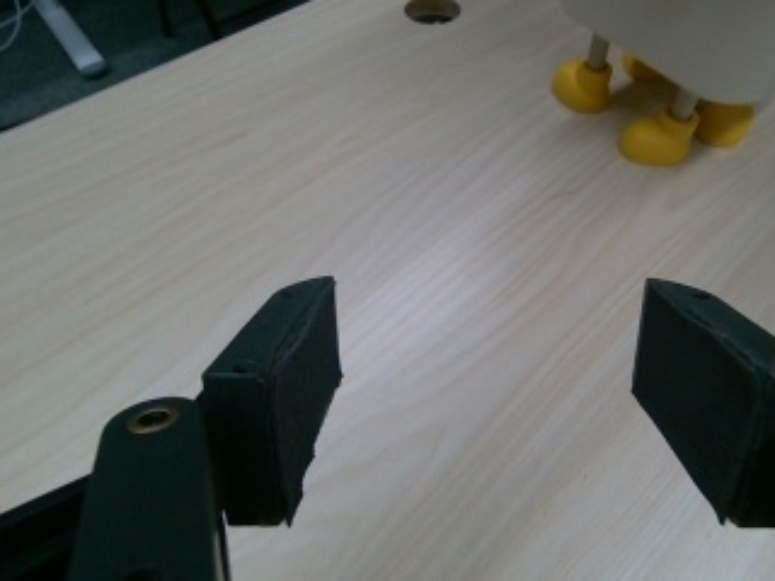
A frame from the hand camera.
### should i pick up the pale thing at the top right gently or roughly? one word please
gently

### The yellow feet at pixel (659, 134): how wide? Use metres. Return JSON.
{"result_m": 0.045}

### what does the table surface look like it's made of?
it looks like light wood, or something with a wood-grain finish.

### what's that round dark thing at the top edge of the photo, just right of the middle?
a hole in the tabletop

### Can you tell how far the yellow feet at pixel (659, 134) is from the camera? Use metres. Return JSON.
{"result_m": 0.342}

